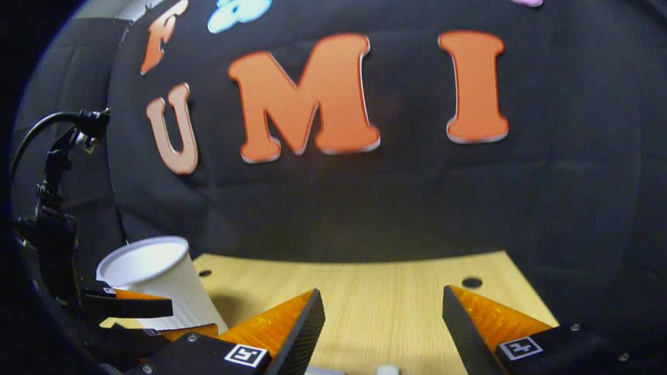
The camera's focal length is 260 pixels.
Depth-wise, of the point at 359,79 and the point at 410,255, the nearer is the point at 359,79.
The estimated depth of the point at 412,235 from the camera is 60.3 cm.
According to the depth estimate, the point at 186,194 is 73.5 cm from the camera.
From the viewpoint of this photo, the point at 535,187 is 47.1 cm away.
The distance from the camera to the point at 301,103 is 53.3 cm.
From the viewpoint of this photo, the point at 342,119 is 52.7 cm away.
